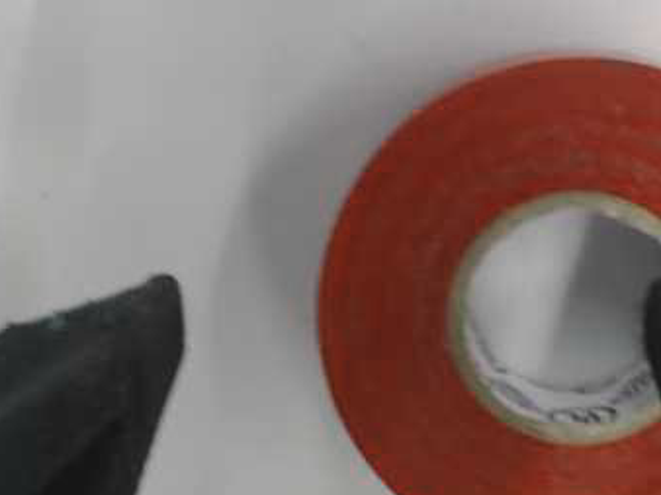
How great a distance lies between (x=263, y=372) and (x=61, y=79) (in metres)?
0.055

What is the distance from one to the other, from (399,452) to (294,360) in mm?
29

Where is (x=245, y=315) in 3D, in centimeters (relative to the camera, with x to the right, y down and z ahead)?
(-1.3, 1.1, 19.5)

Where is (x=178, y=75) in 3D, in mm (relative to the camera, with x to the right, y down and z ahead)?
(-23, -26, 189)

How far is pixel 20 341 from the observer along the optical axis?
5.27 inches

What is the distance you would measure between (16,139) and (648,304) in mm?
98

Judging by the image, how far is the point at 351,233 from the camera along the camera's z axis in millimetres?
170

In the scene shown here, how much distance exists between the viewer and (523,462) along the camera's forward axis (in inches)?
6.81

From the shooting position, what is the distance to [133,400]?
14.8 cm

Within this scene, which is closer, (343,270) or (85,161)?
(343,270)

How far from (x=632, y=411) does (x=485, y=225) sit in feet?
0.111

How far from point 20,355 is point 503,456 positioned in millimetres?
73

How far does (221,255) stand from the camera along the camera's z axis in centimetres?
19.4

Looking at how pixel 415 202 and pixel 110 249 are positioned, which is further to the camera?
pixel 110 249

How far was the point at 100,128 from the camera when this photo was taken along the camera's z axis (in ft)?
0.629

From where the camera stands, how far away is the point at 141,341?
0.486 ft

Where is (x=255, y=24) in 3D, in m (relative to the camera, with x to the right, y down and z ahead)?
(-0.011, -0.033, 0.187)

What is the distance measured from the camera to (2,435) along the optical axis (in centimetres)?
11.1

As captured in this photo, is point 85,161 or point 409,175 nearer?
point 409,175

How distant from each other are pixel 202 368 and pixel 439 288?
47 millimetres

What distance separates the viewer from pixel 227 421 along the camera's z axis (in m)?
0.198
